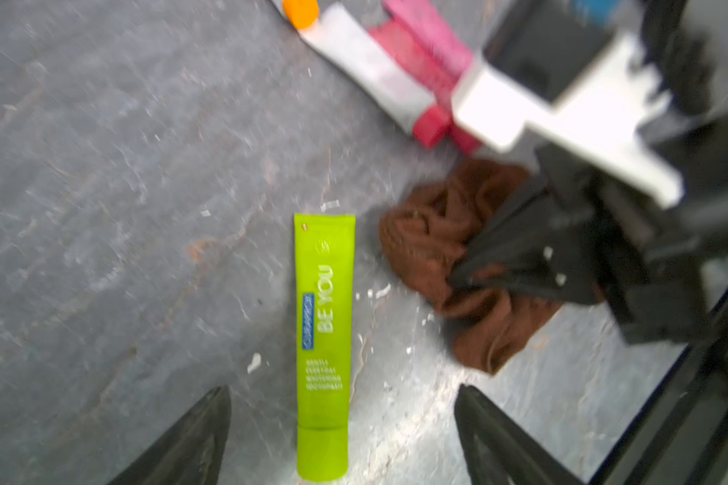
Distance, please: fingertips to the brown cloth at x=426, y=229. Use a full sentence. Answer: The straight-line distance between the gripper tips and the brown cloth at x=426, y=229 is 12.8 cm.
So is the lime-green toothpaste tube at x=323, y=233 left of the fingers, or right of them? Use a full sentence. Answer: The side of the gripper that the lime-green toothpaste tube at x=323, y=233 is on is the left.
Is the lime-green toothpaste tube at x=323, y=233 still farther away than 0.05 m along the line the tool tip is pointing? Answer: yes
